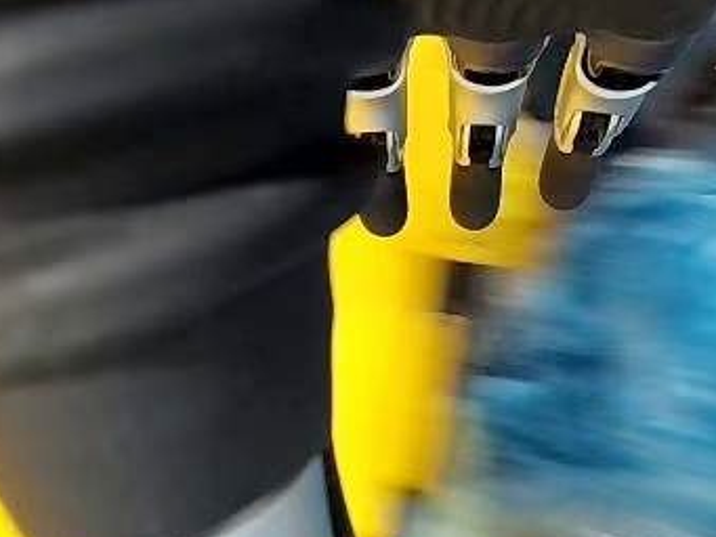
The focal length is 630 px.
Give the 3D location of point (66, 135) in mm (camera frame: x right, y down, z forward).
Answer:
(-20, -9, 46)

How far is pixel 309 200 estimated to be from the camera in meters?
0.054

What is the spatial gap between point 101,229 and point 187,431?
0.019 m

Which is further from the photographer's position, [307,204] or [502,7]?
[502,7]

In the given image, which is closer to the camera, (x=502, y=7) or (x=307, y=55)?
(x=307, y=55)

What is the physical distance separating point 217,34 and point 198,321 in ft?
0.074

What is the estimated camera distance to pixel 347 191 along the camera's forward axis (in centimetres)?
5.8

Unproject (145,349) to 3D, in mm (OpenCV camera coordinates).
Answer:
(-17, 6, 53)

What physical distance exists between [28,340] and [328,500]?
34 mm

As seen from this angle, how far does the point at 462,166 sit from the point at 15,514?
4.79 inches

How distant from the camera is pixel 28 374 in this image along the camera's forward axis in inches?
2.04

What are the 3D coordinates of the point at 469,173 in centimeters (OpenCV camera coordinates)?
(2.8, -2.4, 15.7)

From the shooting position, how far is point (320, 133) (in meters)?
0.054

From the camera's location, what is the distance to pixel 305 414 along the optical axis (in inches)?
2.48

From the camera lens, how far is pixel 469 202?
0.531ft

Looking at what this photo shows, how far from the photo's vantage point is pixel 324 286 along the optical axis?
62 mm

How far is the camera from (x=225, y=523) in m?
0.060

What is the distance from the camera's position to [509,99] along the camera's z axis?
137 mm

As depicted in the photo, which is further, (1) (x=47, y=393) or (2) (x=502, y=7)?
(2) (x=502, y=7)
